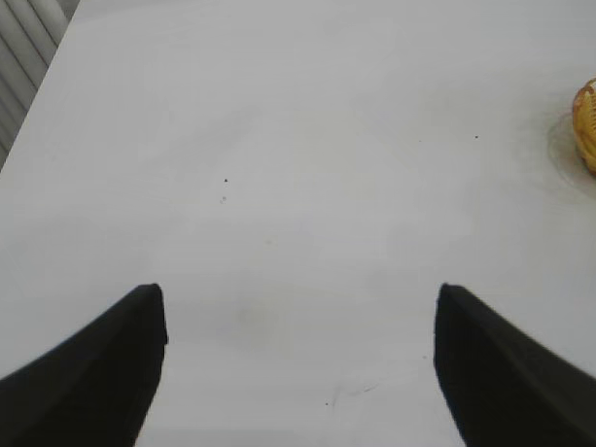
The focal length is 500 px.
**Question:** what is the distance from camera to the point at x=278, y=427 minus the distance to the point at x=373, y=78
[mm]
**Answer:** -180

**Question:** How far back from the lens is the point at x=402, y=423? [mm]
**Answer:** 324

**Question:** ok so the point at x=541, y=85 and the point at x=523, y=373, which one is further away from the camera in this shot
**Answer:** point at x=541, y=85

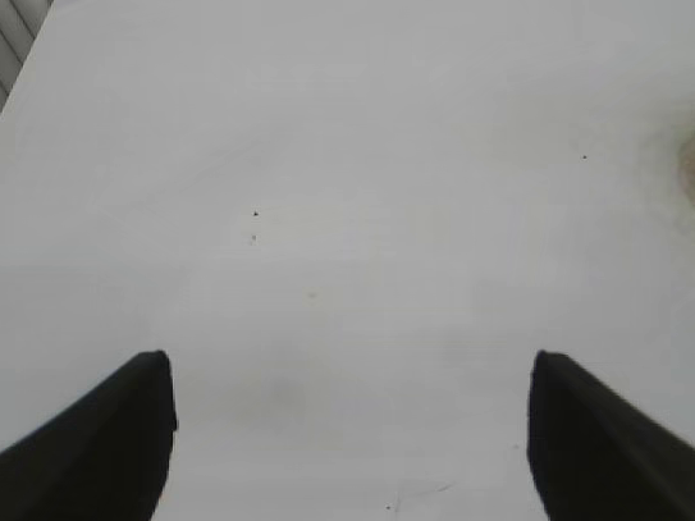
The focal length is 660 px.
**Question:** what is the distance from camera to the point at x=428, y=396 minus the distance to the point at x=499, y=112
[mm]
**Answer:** -124

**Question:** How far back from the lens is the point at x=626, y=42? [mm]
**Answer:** 528

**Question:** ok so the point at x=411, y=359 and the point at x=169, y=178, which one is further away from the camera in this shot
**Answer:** point at x=169, y=178

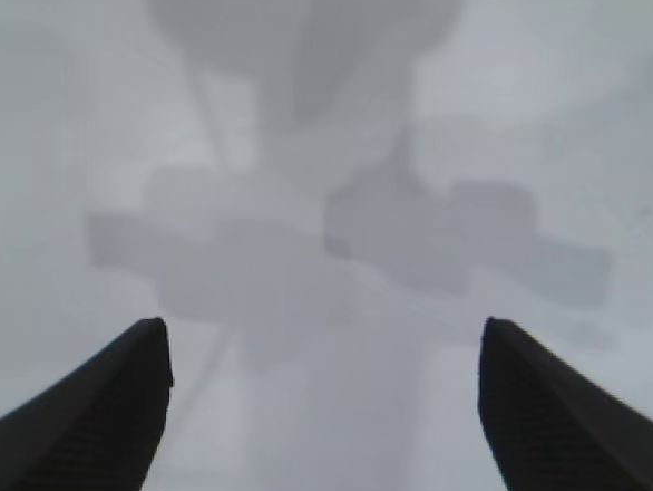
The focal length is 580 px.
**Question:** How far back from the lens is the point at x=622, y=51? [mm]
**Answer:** 165

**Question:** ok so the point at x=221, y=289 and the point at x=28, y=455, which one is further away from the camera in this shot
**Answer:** point at x=221, y=289

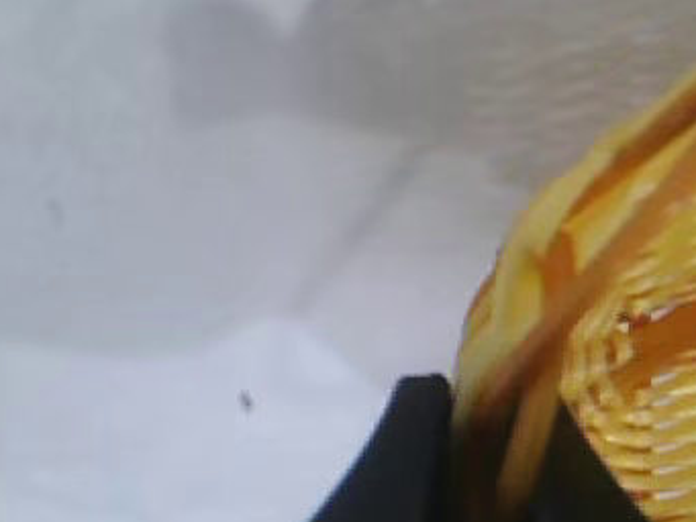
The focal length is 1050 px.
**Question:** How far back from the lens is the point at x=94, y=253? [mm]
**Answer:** 207

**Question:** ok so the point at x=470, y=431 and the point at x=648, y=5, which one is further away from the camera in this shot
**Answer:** point at x=648, y=5

